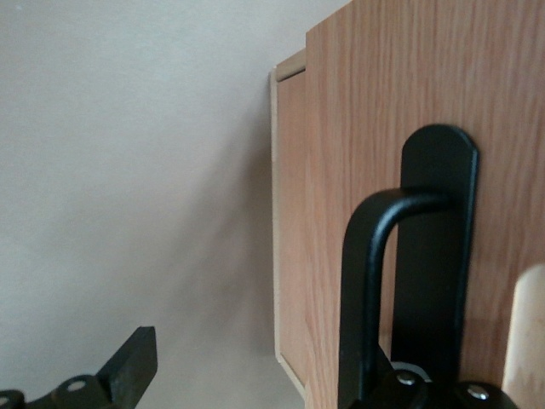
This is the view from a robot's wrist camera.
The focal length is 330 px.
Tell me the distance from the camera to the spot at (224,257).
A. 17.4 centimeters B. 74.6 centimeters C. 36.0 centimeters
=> C.
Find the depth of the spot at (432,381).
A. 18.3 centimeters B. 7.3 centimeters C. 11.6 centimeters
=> C.
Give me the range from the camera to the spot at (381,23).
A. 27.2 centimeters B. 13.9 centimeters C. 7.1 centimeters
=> B.
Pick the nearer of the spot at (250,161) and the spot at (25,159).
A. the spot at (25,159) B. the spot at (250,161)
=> A.
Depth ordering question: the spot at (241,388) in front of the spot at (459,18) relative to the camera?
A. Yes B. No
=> B.
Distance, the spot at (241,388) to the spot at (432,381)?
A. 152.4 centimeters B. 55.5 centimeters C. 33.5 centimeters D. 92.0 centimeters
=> C.
